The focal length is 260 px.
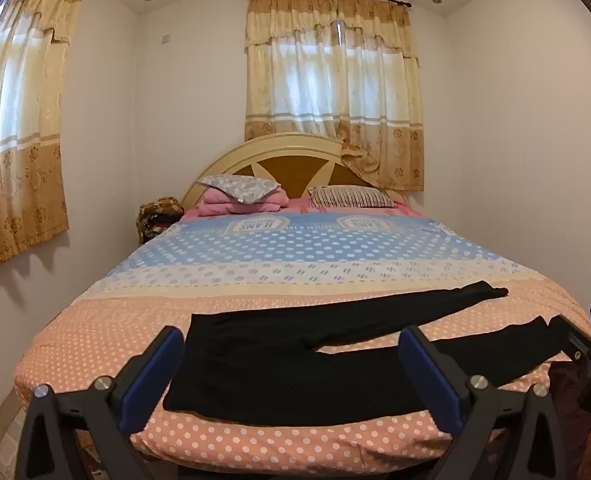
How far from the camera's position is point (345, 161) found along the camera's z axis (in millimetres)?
1977

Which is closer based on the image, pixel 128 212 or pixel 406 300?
pixel 406 300

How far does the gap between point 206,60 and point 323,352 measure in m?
2.297

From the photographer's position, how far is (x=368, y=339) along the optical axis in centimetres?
44.7

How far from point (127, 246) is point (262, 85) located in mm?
1703

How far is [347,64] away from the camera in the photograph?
177.9 cm

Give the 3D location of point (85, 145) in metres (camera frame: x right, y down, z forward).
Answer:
(-1.375, -0.657, 1.187)

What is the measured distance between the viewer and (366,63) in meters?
1.780

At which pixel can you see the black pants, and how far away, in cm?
(280, 383), 35.2 cm

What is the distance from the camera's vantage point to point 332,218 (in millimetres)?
1456

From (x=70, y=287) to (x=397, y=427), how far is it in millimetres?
1706

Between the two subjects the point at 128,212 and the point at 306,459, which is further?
the point at 128,212

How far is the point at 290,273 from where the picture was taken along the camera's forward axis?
765 mm

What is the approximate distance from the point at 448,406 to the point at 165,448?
373mm

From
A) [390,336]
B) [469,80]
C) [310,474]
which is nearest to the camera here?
[310,474]

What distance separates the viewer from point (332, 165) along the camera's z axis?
1997 millimetres

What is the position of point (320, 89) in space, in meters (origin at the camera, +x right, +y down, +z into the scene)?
(0.213, -1.241, 1.850)

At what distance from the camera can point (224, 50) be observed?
5.529 ft
